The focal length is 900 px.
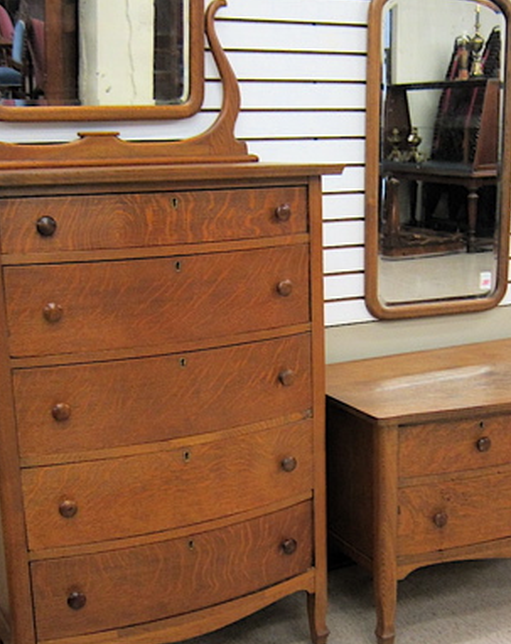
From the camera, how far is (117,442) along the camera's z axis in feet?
7.89

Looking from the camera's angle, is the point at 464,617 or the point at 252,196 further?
the point at 464,617

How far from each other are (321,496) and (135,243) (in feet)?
3.28

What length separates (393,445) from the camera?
2716 millimetres

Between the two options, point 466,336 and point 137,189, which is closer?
point 137,189

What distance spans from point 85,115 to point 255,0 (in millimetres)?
709

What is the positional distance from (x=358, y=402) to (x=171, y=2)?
1.37 m

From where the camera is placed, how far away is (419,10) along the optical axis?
10.6 ft

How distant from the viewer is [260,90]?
119 inches

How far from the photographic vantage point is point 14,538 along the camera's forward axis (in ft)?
7.75

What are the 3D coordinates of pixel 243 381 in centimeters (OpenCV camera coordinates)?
(-3, 17, 254)

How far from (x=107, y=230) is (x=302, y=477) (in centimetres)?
97

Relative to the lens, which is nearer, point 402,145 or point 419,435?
point 419,435

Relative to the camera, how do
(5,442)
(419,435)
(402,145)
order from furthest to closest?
1. (402,145)
2. (419,435)
3. (5,442)

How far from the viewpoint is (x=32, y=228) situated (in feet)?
7.38

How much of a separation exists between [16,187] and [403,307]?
167 centimetres

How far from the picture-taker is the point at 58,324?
231 centimetres

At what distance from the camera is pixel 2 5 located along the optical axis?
2.59 metres

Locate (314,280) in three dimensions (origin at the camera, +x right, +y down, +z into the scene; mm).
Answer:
(174, -121, 2629)

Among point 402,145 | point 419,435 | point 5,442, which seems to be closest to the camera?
point 5,442

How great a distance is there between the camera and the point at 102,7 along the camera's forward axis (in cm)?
272

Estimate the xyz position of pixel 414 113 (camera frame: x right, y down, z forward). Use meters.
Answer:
(0.58, -0.76, 3.25)

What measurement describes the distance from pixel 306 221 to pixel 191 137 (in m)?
0.56
